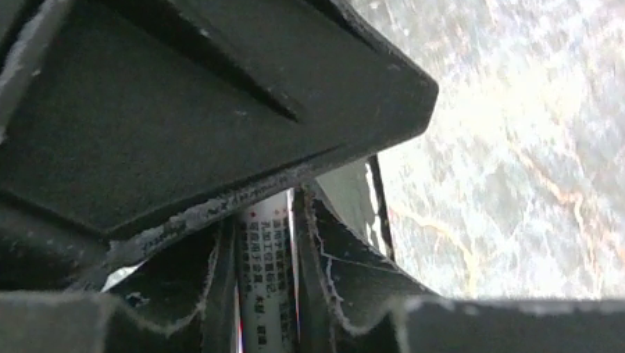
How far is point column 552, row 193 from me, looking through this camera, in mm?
It's about 306 millimeters away.
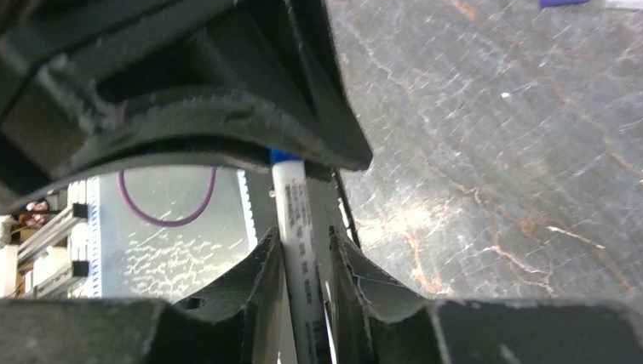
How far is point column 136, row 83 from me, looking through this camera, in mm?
It's about 71 millimeters away.
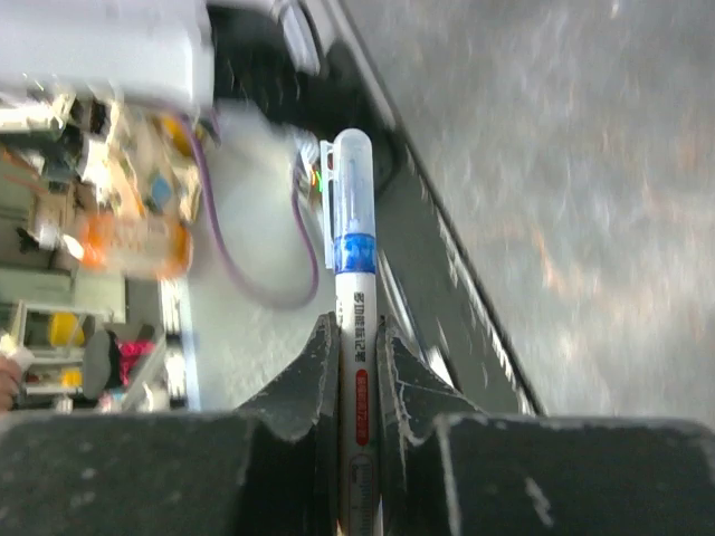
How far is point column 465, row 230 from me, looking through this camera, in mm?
It's about 325 millimeters away.
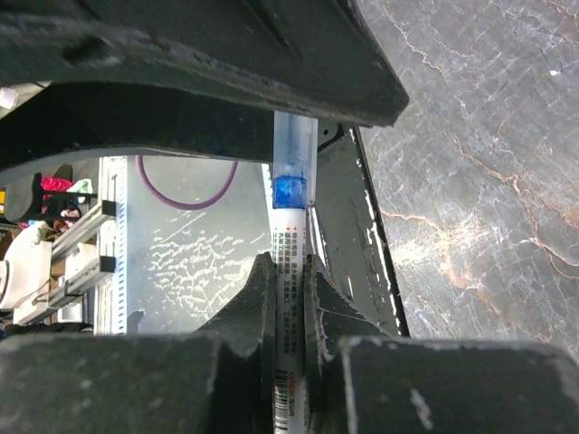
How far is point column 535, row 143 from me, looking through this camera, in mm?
It's about 277 millimeters away.
